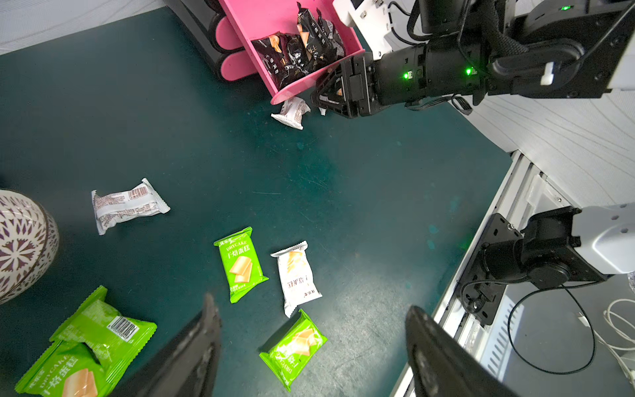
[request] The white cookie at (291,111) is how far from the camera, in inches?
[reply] 15.0 inches
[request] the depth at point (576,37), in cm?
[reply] 16.5 centimeters
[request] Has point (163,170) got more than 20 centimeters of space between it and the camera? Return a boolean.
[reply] true
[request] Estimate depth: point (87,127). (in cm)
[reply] 32.2 centimeters
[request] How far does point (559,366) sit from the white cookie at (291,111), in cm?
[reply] 59.0 centimeters
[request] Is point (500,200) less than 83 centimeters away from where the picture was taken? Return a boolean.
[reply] true
